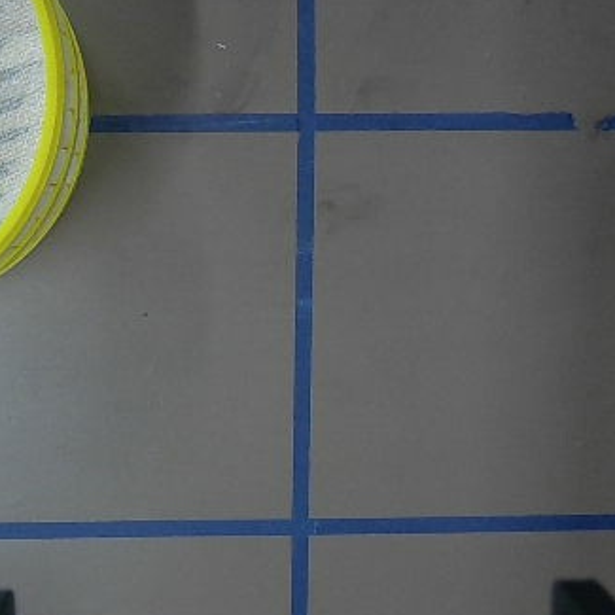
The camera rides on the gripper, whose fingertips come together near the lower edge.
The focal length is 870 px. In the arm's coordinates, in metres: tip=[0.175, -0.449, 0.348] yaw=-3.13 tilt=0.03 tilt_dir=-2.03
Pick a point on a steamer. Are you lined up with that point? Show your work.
Steamer: at (46, 36)
Going straight down, the gripper lands at: (227, 341)
Offset right in the picture: about -0.077 m
Offset up in the picture: about 0.148 m
Picture right, in the arm's axes = (cos(yaw), sin(yaw)) = (cos(-3.13), sin(-3.13)) = (-1.000, -0.012)
Picture up, in the arm's axes = (-sin(yaw), cos(yaw)) = (0.012, -1.000)
Move = offset right * picture right + offset up * picture up = -0.077 * (-1.000, -0.012) + 0.148 * (0.012, -1.000) = (0.079, -0.147) m
Target = tip + move = (0.175, -0.449) + (0.079, -0.147) = (0.254, -0.596) m
Length of the move = sqrt(0.079^2 + (-0.147)^2) = 0.167 m
Lined up (within 0.02 m)? 0.167 >= 0.02, so no
